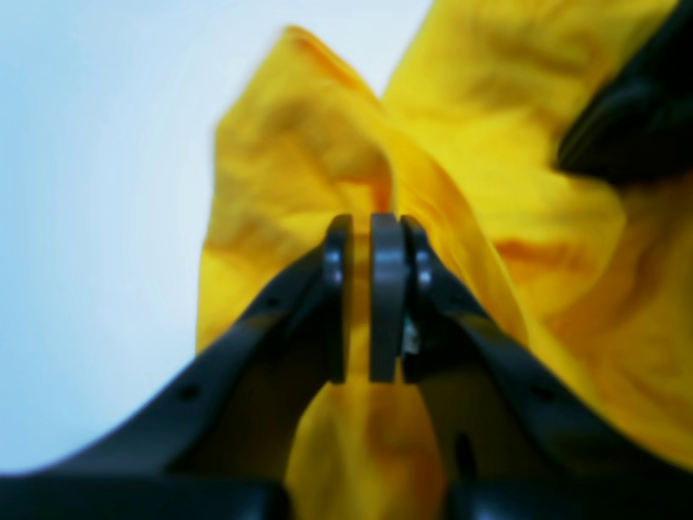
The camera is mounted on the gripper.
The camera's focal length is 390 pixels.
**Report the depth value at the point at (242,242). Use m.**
0.184 metres

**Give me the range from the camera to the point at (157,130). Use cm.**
22.2 centimetres

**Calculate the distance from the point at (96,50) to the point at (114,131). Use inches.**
2.4 inches

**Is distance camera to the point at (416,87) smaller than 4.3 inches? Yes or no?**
No

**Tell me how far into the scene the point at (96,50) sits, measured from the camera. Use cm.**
25.3 centimetres

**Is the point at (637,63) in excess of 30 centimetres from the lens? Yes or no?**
No

